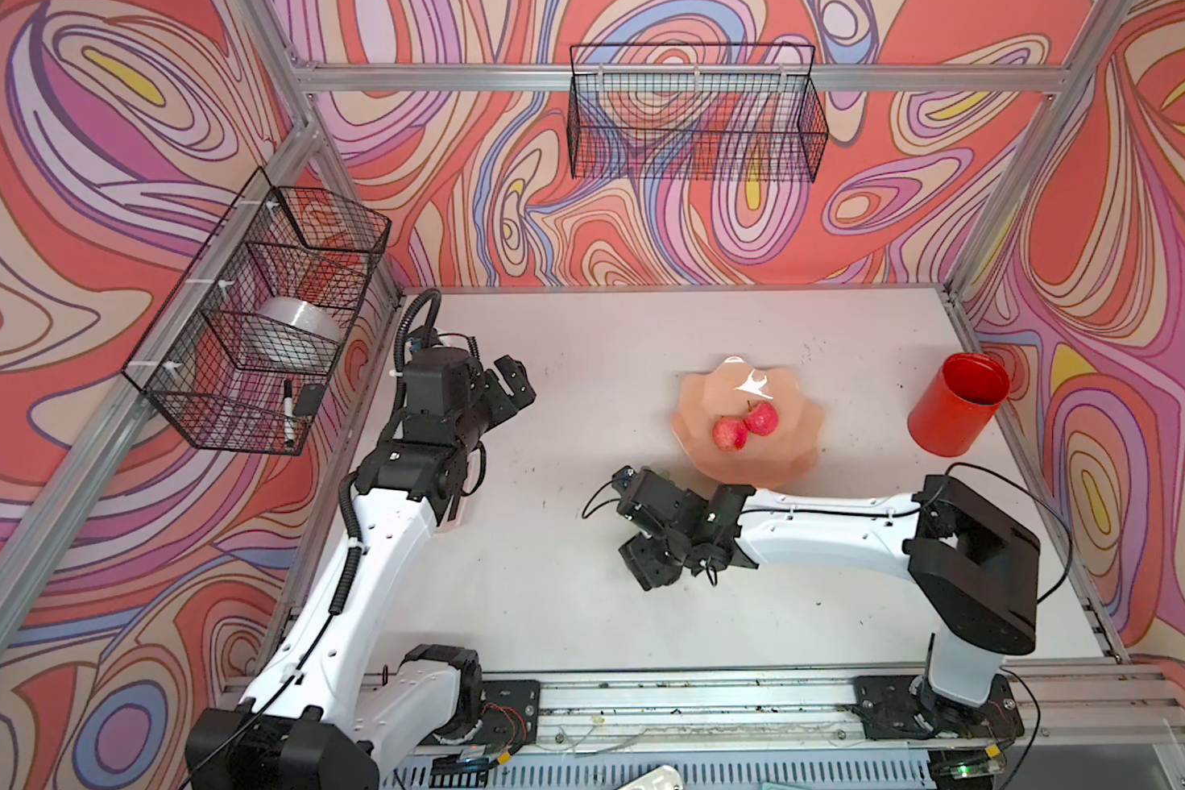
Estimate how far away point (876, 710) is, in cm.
74.7
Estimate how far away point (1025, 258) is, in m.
1.062
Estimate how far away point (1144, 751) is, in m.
0.741
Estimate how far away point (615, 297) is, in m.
1.285
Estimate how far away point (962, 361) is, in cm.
95.9
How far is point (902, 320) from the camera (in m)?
1.205
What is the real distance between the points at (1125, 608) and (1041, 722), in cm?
28.6
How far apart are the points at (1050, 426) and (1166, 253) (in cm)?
34.1
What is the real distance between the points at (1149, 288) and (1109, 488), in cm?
29.3
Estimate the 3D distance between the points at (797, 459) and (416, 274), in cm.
85.2
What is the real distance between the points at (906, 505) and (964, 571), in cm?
6.6
